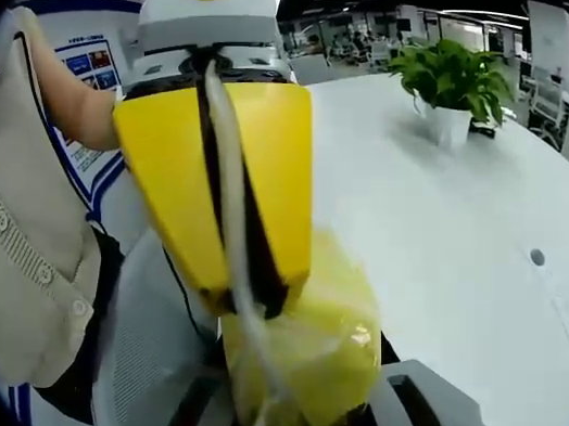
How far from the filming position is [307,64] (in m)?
2.341

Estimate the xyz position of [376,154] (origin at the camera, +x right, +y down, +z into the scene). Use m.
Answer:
(0.260, -0.168, 0.604)

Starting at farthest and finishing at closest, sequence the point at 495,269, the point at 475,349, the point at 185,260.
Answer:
the point at 495,269, the point at 475,349, the point at 185,260

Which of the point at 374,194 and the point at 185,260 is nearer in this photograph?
the point at 185,260

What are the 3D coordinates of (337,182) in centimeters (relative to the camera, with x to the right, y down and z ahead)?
(12.9, -7.5, 55.2)

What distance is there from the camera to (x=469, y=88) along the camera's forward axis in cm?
36.9

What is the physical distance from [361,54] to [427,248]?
20.621ft

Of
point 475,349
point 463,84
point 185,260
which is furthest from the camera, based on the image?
point 463,84

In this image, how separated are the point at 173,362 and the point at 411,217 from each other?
1.626ft

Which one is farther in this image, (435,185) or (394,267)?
(435,185)

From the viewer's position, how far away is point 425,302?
27.8cm

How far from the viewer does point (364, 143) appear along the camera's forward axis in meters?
0.664

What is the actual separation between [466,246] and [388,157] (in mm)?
343

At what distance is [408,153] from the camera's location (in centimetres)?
56.9

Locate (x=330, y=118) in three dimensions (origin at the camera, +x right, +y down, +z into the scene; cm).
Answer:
(18.9, -39.8, 89.3)

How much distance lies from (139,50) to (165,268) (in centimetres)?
33.7

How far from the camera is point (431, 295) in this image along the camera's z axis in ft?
0.927

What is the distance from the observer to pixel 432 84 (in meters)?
0.439

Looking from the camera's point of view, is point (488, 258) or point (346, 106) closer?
point (488, 258)

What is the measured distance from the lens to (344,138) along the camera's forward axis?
28.56 inches

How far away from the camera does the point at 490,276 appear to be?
255 millimetres

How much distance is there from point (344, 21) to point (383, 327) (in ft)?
21.334

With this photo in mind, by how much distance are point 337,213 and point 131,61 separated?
445 millimetres
